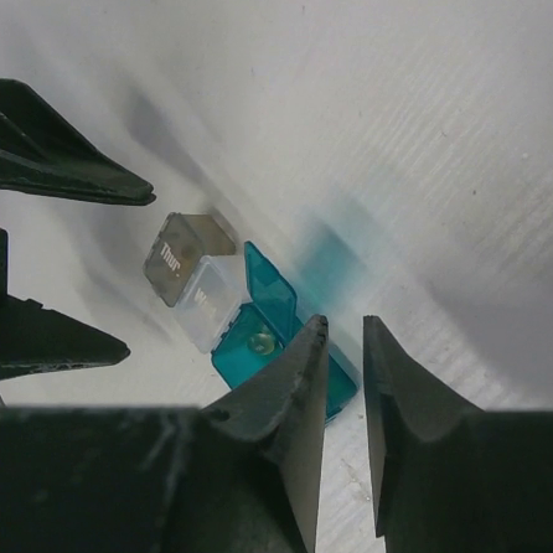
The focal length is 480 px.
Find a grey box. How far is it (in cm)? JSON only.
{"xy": [187, 238], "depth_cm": 21.3}
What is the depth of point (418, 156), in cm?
17.7
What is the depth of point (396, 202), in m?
0.183
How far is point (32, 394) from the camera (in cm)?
35.3
